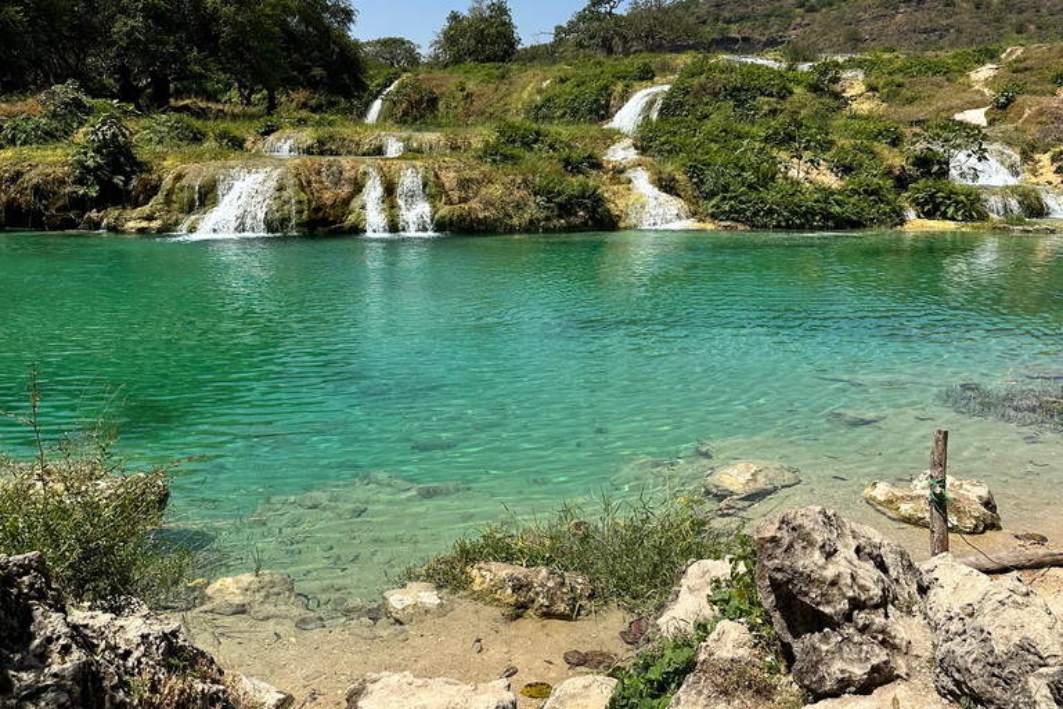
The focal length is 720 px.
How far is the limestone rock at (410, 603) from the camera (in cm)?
459.4
